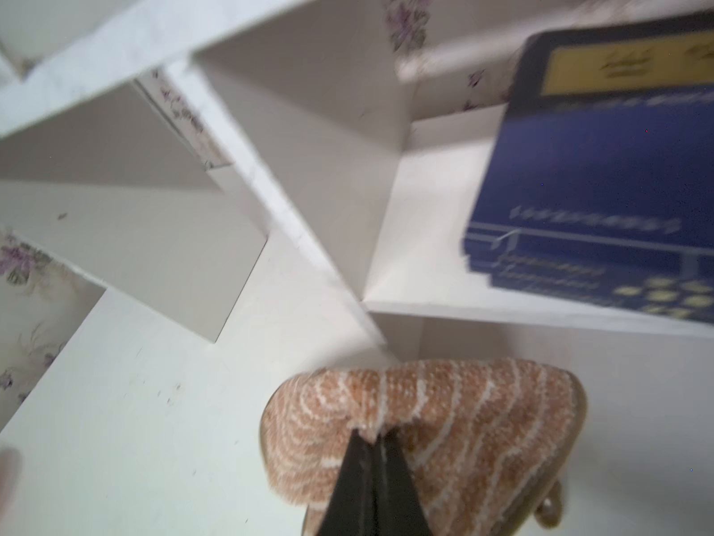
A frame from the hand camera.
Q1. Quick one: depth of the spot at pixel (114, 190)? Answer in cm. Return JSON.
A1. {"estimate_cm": 27.6}

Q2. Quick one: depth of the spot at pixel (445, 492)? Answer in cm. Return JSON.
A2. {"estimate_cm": 8.8}

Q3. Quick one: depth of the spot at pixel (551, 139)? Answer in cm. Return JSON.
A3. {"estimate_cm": 13.0}

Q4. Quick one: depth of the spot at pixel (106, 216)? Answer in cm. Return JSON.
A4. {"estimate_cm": 27.1}

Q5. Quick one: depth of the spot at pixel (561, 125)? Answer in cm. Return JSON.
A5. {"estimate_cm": 13.2}

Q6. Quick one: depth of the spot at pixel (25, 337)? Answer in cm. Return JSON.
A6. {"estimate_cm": 48.6}

